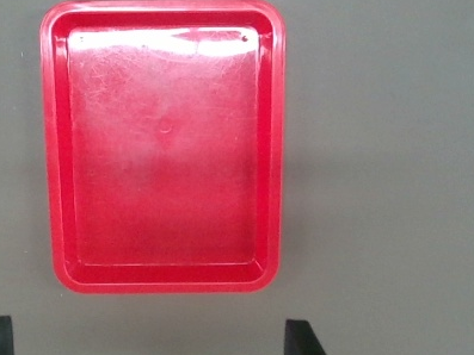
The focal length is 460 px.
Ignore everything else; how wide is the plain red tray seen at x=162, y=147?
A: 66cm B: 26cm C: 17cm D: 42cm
B
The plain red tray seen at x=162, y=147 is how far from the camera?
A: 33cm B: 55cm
B
